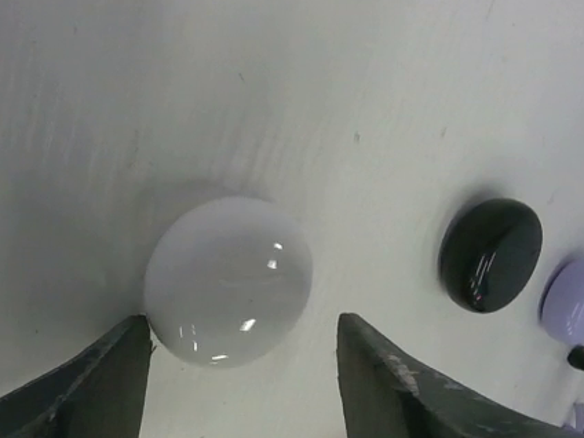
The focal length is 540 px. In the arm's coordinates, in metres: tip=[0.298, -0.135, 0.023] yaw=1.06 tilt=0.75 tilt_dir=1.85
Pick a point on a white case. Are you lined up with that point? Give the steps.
White case: at (227, 281)
Spot straight below the gripper: (239, 325)
Gap right in the image ≈ -0.005 m
Gap up in the image ≈ 0.015 m
Image right, in the arm's axes = (cos(yaw), sin(yaw)) = (cos(1.06), sin(1.06)) = (0.489, 0.872)
Image up, in the arm's axes = (-sin(yaw), cos(yaw)) = (-0.872, 0.489)
Move = gap right × image right + gap up × image up = -0.005 × (0.489, 0.872) + 0.015 × (-0.872, 0.489) = (-0.016, 0.003) m
Target = tip + move = (0.298, -0.135) + (-0.016, 0.003) = (0.282, -0.132) m
Distance to move = √((-0.016)² + 0.003²) = 0.016 m
Lined up (within 0.02 m)? 0.016 < 0.02, so yes
